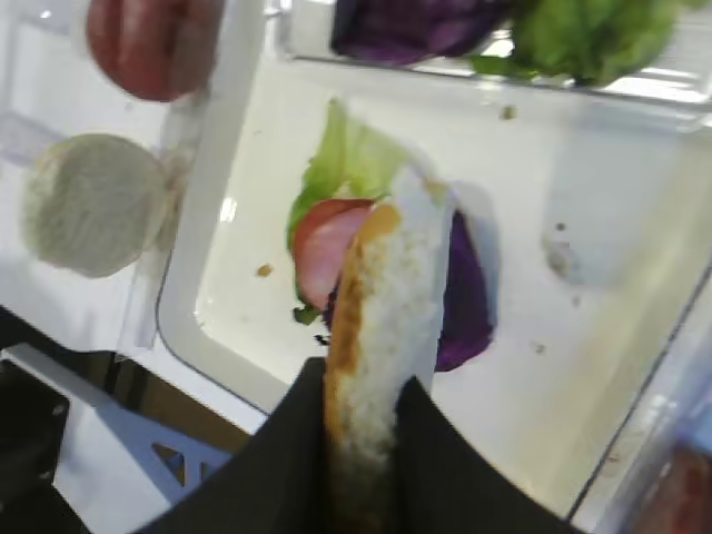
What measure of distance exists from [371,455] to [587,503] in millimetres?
229

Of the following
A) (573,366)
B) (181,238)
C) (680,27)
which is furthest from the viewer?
(181,238)

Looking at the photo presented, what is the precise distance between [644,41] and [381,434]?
8.51 inches

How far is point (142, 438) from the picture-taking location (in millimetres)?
464

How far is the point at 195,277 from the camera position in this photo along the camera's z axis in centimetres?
34.6

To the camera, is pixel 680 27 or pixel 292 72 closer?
pixel 680 27

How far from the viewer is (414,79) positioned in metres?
0.276

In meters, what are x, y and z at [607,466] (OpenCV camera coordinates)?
(0.122, 0.106, 0.268)

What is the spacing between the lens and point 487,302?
0.912 feet

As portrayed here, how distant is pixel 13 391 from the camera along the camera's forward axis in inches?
18.36

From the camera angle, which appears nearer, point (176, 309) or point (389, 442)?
point (389, 442)

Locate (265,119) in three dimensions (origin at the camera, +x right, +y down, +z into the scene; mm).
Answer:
(-54, -76, 314)

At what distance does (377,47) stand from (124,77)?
135 millimetres

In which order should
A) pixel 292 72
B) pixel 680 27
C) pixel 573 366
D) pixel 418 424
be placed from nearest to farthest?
pixel 418 424
pixel 680 27
pixel 573 366
pixel 292 72

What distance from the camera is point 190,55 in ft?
1.000

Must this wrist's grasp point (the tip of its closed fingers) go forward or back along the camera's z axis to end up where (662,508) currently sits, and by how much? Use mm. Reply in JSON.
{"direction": "forward", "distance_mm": 95}

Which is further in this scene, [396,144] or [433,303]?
[396,144]

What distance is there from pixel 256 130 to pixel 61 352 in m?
0.302

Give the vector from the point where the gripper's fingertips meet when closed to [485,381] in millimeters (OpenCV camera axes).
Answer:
(66, 35, 165)

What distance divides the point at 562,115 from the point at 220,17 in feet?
0.605

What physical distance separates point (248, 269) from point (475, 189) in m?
0.148

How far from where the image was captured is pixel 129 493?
450 millimetres

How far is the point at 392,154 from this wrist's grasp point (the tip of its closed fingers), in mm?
175

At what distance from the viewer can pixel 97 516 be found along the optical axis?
46.5 cm

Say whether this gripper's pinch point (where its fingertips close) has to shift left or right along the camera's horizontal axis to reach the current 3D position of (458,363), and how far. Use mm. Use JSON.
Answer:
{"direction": "right", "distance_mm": 51}

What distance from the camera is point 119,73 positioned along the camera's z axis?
0.943 feet

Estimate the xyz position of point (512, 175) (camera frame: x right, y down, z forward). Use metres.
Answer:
(0.074, -0.036, 0.264)
